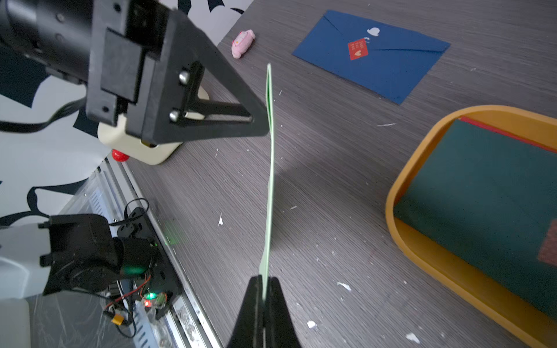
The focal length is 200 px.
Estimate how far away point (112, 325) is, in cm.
35.2
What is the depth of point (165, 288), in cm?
32.4
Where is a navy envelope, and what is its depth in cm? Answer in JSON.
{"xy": [405, 52], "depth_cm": 30.1}
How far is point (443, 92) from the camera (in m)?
0.264
